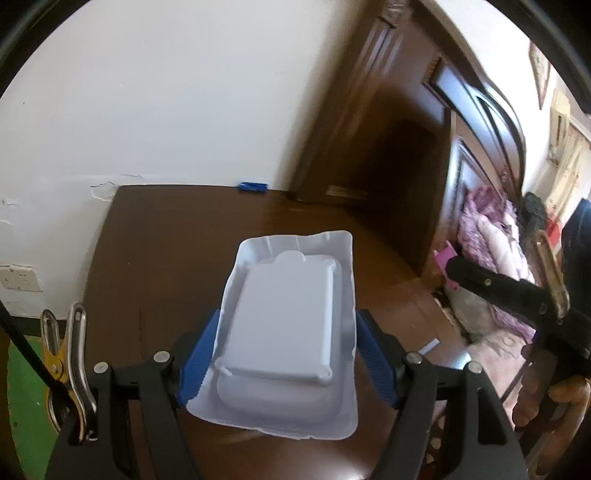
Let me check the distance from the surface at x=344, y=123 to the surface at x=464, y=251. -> Roughly 0.360 m in a straight line.
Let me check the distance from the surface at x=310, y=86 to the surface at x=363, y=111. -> Roughly 0.090 m in a straight line.
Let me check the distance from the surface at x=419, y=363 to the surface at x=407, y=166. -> Roughly 0.387 m in a straight line.
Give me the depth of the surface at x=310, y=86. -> Depth: 0.268 m.
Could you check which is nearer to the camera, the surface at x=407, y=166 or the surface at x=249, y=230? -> The nearer one is the surface at x=249, y=230.
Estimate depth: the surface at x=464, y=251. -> 0.373 m from the camera.
